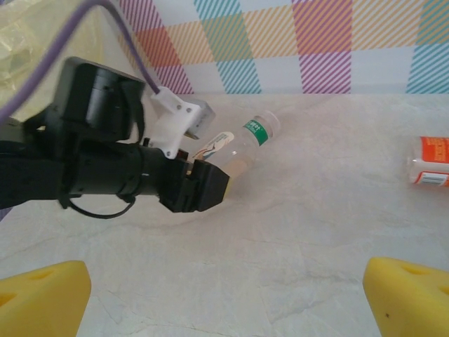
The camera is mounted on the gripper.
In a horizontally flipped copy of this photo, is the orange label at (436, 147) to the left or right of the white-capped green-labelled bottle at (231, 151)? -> Left.
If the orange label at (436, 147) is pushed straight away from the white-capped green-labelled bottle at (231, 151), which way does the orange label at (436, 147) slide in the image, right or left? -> Right.
